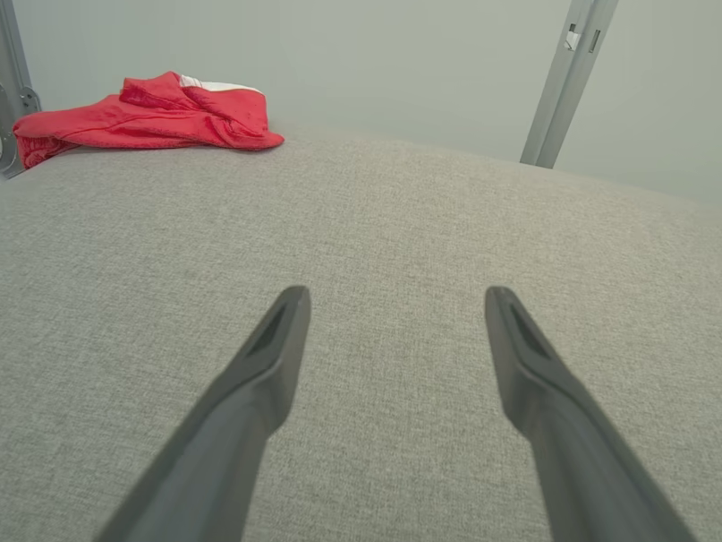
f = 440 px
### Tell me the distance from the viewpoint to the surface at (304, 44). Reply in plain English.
Its depth is about 0.765 m.

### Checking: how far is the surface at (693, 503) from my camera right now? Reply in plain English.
It's roughly 0.187 m from the lens.

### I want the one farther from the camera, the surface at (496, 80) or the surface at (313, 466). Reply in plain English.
The surface at (496, 80) is deeper.

